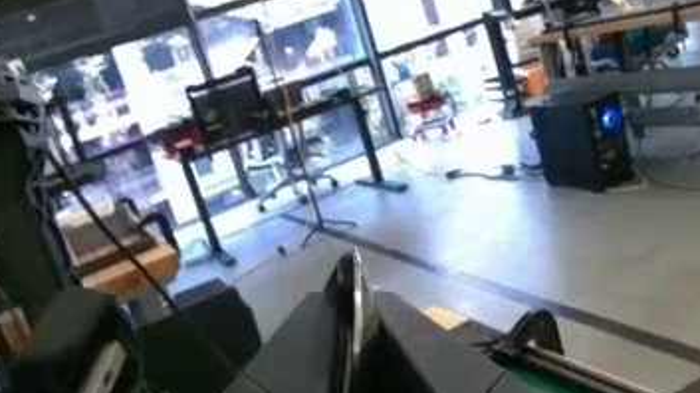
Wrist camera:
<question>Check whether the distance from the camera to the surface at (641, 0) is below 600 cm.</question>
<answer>Yes.</answer>
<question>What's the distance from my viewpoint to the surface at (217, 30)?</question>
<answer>453 cm.</answer>
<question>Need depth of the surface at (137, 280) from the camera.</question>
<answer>149 cm.</answer>
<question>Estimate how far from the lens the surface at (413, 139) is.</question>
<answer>514 cm.</answer>
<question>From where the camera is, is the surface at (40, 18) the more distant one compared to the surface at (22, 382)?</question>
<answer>Yes.</answer>
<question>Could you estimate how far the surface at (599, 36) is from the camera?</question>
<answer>363 cm.</answer>
